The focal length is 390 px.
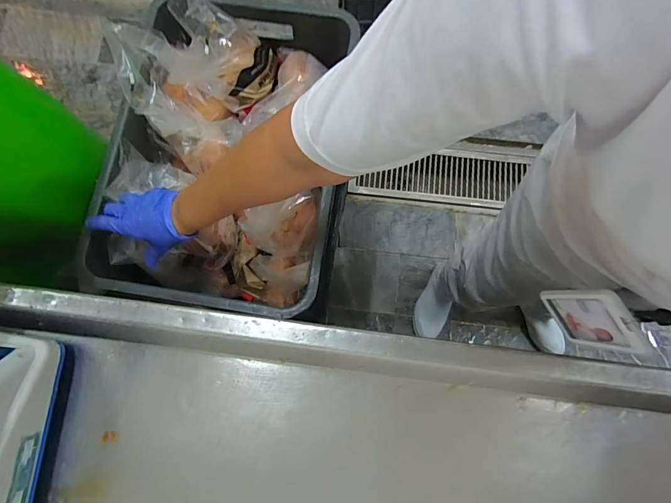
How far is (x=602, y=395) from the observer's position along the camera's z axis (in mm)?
446

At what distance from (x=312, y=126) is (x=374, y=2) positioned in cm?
114.5

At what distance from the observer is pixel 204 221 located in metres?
0.47

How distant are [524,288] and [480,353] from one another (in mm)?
313

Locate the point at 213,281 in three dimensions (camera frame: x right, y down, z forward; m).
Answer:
(-0.226, 0.056, 0.705)

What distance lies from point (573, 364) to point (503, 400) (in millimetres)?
86

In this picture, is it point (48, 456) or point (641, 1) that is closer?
point (641, 1)

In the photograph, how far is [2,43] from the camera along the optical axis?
1504 millimetres

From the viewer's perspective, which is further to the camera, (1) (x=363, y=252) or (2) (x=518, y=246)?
(1) (x=363, y=252)

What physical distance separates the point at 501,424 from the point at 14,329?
59.2cm

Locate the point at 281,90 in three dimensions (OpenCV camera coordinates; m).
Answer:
(-0.091, -0.271, 0.648)

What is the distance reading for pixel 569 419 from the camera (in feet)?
1.49

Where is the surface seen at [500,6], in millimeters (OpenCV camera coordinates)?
(70, -105, 167)

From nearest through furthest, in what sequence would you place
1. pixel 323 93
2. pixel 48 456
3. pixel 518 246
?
1. pixel 323 93
2. pixel 48 456
3. pixel 518 246

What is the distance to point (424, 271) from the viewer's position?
126.9cm

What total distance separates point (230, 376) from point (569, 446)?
1.315 feet

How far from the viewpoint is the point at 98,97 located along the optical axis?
1.41 m

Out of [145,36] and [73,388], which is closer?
[73,388]

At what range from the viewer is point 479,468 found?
0.45m

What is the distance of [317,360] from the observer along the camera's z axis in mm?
451

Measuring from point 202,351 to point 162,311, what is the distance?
68 millimetres

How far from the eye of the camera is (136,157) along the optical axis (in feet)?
2.08

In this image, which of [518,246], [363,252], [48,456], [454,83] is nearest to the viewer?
[454,83]
